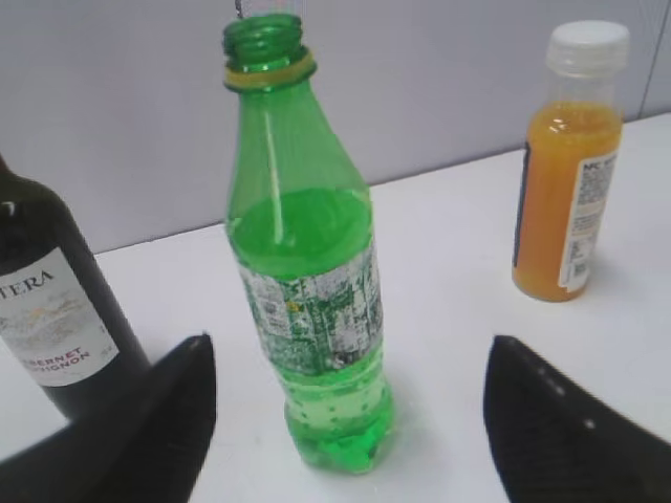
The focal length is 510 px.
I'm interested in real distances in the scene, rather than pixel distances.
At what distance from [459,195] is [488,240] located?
0.242 ft

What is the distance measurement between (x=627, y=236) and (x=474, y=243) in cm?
12.9

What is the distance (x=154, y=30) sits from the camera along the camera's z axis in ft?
1.301

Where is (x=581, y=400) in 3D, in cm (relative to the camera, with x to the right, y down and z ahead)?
(4.1, 2.8, 8.8)

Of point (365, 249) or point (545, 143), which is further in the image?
point (545, 143)

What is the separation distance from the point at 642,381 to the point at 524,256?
0.351 feet

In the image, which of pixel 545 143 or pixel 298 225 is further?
pixel 545 143

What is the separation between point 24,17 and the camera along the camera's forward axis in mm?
368

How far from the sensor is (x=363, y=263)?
0.220 m

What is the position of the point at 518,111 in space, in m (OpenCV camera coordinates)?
(0.186, -0.130, 0.536)

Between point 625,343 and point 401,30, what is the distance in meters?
0.304

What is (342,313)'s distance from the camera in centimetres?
22.5

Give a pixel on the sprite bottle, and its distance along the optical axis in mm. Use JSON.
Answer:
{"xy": [305, 262], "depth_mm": 204}

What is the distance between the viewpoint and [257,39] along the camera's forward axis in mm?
171

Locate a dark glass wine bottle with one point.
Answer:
(53, 304)

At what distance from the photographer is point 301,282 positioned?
0.208 m

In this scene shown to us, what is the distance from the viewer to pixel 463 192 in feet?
1.694

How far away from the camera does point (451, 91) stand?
0.501 meters

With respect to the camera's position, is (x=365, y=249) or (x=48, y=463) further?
(x=365, y=249)
